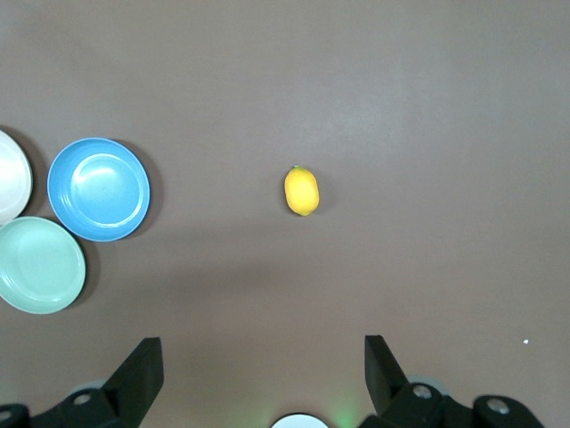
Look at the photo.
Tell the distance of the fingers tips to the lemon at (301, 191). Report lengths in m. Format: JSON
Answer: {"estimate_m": 0.449}
